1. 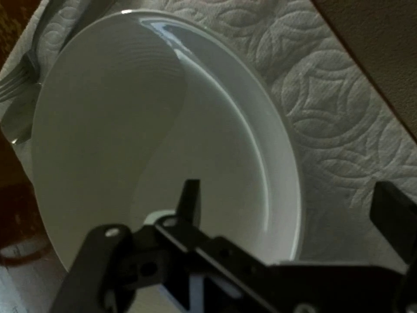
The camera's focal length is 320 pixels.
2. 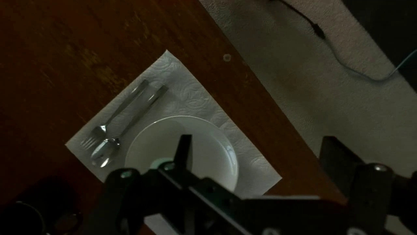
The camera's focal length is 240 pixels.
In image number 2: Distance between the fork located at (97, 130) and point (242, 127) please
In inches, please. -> 11.3 inches
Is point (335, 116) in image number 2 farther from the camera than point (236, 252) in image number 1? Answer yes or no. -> yes
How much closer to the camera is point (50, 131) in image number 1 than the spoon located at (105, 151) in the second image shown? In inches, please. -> 8.9 inches
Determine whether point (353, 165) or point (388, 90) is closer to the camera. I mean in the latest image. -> point (353, 165)
